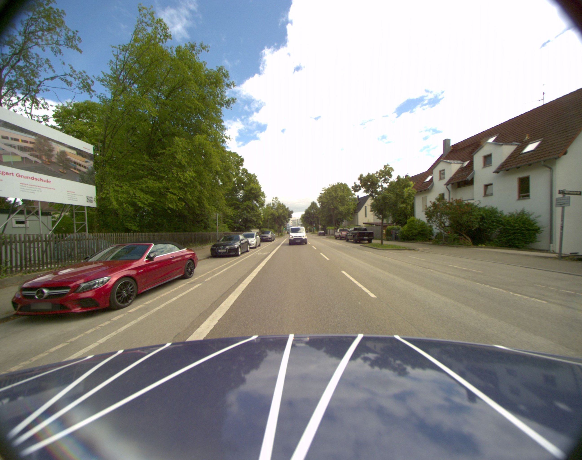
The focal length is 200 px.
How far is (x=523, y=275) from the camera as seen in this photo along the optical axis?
23.3 ft

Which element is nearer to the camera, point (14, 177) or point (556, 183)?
point (14, 177)

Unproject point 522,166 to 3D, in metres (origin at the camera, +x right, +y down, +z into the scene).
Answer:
(15.79, -4.48, 14.01)

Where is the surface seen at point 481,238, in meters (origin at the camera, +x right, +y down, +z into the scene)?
(15.50, 0.49, 16.71)

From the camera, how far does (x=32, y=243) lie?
6.53 meters

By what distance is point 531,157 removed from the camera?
46.0ft

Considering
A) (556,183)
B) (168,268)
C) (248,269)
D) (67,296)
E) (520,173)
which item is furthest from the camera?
(520,173)

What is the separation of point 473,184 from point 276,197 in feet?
143

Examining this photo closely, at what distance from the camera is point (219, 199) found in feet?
58.2

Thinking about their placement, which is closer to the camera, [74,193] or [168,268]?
[168,268]

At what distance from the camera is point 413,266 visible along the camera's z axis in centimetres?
903

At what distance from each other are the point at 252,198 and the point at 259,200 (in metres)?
1.62

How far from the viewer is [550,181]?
13.2 metres

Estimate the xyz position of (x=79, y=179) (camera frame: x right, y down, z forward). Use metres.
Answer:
(-9.65, -2.38, 9.28)

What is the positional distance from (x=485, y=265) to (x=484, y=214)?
863cm

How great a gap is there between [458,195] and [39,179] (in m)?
28.7

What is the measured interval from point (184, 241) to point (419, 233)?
22023 mm

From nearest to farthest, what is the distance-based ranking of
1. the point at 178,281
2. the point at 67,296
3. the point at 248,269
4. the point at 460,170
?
1. the point at 67,296
2. the point at 178,281
3. the point at 248,269
4. the point at 460,170

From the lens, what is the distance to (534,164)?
45.9 feet

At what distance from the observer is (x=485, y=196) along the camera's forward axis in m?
17.2

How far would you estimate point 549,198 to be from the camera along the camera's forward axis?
525 inches

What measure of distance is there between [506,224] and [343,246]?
37.5 ft

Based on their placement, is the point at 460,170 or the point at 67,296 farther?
the point at 460,170
